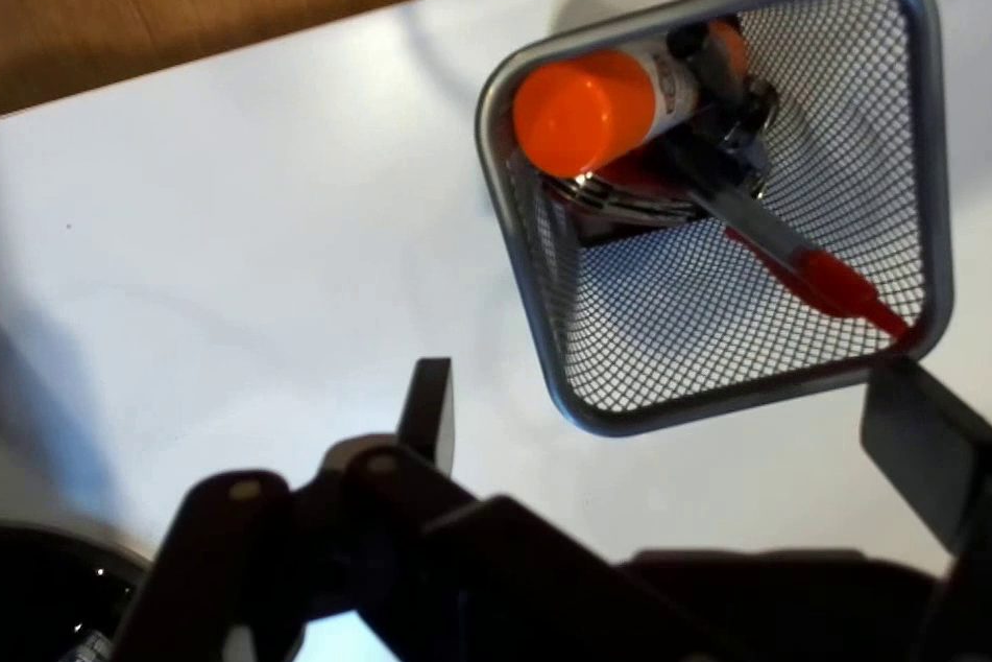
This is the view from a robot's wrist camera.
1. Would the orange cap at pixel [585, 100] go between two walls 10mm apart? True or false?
false
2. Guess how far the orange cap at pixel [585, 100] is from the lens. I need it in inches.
roughly 6.7in
